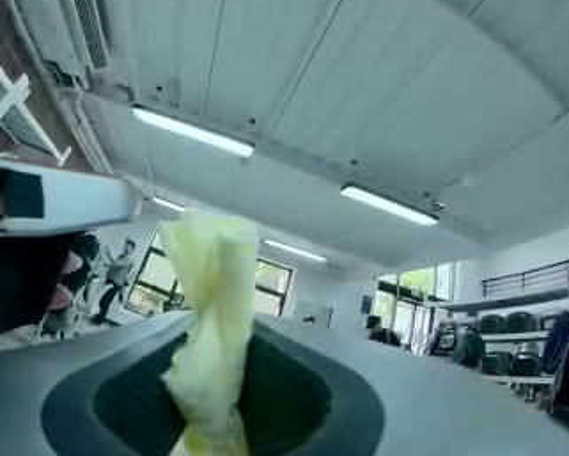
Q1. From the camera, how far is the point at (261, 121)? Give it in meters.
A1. Approximately 2.36 metres.

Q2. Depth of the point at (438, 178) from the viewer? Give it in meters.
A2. It's about 2.78 metres away.

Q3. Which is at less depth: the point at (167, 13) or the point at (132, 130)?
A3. The point at (167, 13).

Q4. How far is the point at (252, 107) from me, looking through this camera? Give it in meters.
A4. Depth: 2.19 metres.

